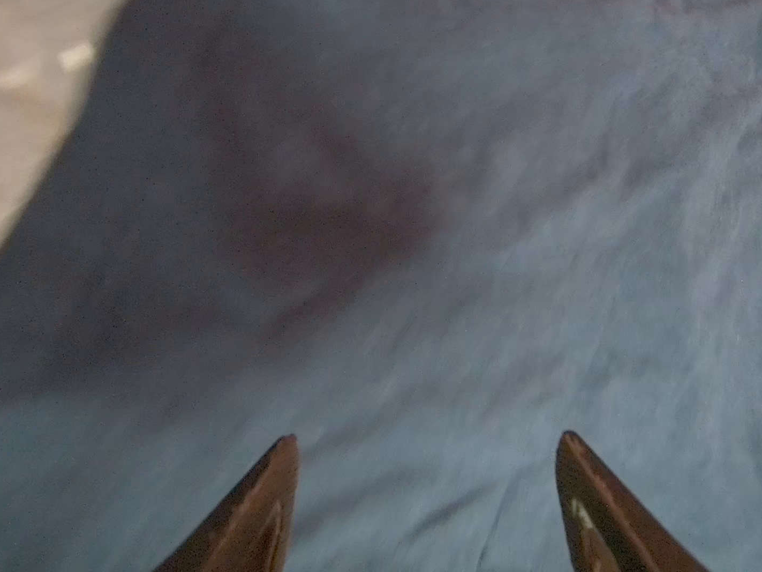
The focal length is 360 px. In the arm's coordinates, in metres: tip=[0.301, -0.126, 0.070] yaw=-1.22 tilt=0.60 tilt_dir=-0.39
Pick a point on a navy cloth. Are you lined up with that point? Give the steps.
Navy cloth: at (450, 198)
Going straight down, the gripper lands at: (359, 374)
Offset right in the picture ≈ 0.042 m
Offset up in the picture ≈ 0.070 m
Picture right, in the arm's axes = (cos(yaw), sin(yaw)) = (cos(-1.22), sin(-1.22)) = (0.344, -0.939)
Picture up, in the arm's axes = (-sin(yaw), cos(yaw)) = (0.939, 0.344)
Move = offset right * picture right + offset up * picture up = 0.042 * (0.344, -0.939) + 0.070 * (0.939, 0.344) = (0.080, -0.015) m
Goal = tip + move = (0.301, -0.126) + (0.080, -0.015) = (0.381, -0.141) m
Length of the move = sqrt(0.080^2 + (-0.015)^2) = 0.081 m
Lined up (within 0.02 m)? 0.081 >= 0.02, so no
